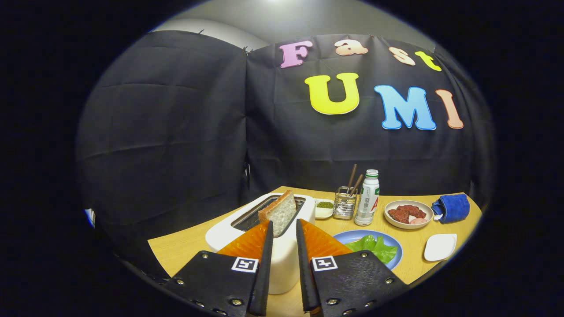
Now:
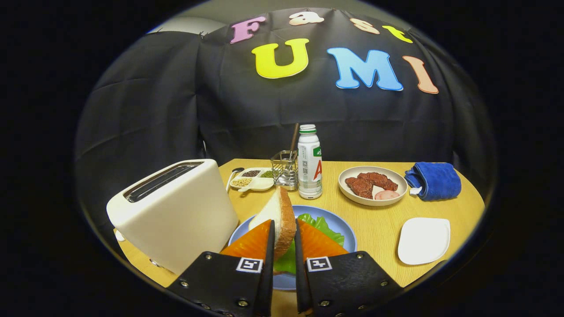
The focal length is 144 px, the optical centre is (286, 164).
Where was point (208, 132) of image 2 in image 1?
[256, 157]
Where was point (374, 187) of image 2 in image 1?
[410, 216]
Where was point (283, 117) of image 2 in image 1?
[335, 154]
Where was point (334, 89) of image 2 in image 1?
[380, 129]
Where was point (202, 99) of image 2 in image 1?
[253, 123]
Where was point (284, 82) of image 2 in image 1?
[337, 119]
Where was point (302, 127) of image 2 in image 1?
[368, 172]
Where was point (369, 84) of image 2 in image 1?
[409, 125]
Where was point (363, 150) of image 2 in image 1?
[399, 184]
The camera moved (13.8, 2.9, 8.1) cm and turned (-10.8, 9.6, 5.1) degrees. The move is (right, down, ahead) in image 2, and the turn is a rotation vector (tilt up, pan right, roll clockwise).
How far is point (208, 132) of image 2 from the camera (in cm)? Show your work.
Same point in image 1: (256, 157)
Lens distortion: too large to triangulate
Depth by eye ≈ 83.2 cm
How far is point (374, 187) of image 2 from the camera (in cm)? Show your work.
Same point in image 1: (410, 216)
Lens distortion: too large to triangulate
Depth by eye ≈ 35.6 cm
